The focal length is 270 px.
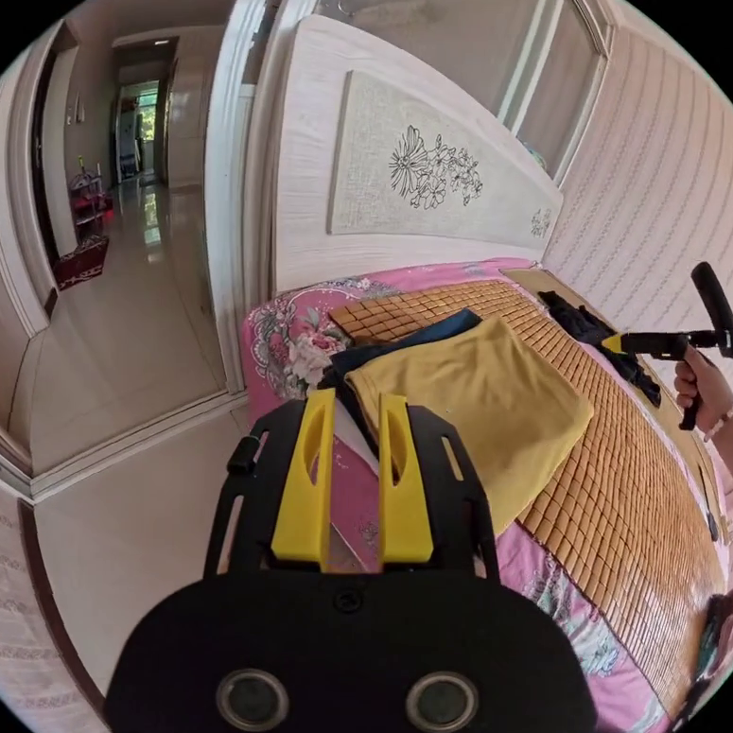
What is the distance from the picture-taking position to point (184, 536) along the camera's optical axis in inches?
25.68

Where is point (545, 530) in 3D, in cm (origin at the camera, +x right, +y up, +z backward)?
(34.5, -30.1, -37.8)

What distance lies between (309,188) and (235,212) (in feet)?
0.76

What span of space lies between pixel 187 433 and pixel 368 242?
95.7 cm

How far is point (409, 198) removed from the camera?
0.65m

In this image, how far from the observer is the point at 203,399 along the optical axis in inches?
38.51

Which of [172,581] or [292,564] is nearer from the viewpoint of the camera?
[292,564]

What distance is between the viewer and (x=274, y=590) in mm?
42

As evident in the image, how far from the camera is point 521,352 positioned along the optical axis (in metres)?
0.46

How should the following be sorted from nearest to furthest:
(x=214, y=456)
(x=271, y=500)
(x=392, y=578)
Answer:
(x=392, y=578)
(x=271, y=500)
(x=214, y=456)

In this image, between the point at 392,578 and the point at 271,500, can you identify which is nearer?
the point at 392,578

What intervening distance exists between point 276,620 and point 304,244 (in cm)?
66.7

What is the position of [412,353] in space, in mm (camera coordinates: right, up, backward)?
(71, 21, -408)

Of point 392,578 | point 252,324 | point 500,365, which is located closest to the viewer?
point 392,578

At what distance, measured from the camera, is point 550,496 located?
1.409ft

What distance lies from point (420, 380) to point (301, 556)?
349 millimetres

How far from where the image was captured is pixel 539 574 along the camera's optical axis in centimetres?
32.6

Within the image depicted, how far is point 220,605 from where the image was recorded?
36 millimetres

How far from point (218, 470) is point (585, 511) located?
3.682ft

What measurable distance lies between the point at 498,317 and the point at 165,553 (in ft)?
3.90

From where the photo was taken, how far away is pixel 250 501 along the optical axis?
0.219 feet

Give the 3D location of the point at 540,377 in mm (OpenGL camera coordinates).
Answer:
(310, -15, -417)

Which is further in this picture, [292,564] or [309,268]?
[309,268]
